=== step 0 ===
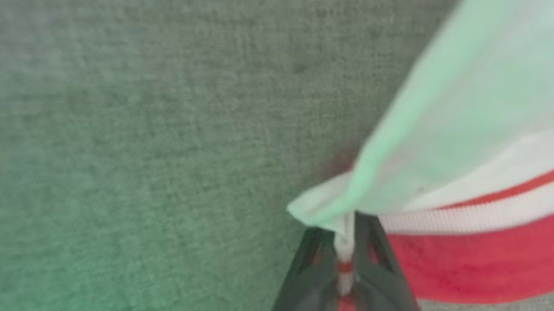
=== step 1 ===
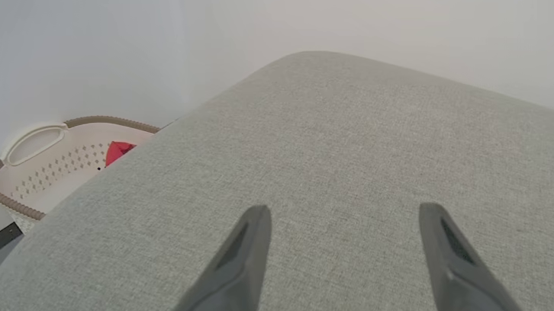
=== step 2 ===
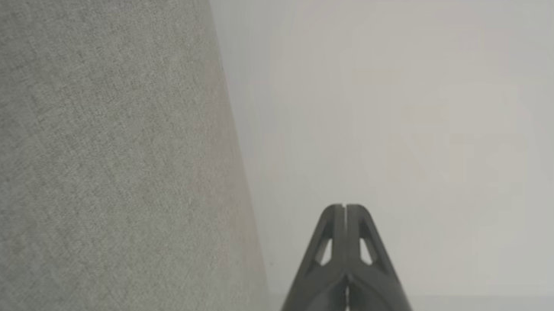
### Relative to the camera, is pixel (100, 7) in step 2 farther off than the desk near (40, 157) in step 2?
Yes.

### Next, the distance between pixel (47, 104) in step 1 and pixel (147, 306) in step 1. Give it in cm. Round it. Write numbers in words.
Fifty-seven centimetres.

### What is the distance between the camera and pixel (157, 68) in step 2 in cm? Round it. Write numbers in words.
Twenty-eight centimetres.

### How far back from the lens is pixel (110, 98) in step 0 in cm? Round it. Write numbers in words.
Nine centimetres.

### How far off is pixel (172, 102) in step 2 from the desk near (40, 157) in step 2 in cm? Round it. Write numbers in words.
Thirteen centimetres.

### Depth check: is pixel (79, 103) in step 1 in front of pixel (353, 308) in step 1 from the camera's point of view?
No.

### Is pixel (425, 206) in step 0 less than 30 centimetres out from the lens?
Yes.

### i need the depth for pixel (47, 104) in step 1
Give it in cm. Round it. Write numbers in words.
Sixty-nine centimetres.

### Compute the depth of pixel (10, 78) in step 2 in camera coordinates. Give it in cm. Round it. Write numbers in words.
Seventeen centimetres.

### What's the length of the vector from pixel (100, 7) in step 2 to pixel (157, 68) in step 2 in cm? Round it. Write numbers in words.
Six centimetres.

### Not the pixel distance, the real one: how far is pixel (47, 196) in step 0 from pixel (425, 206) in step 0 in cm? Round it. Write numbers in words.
Ten centimetres.

